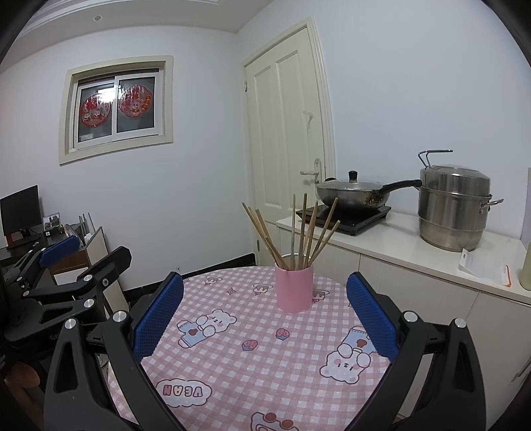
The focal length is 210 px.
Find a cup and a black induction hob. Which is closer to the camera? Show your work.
Cup: at (294, 286), depth ~ 38.6 cm
Black induction hob: at (354, 222), depth ~ 63.5 cm
Compare the depths: 38.6 < 63.5
Answer: cup
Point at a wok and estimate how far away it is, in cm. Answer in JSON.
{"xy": [354, 196], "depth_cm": 66.2}
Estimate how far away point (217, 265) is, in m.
1.916
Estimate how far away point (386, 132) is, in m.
0.800
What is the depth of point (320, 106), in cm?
107.6
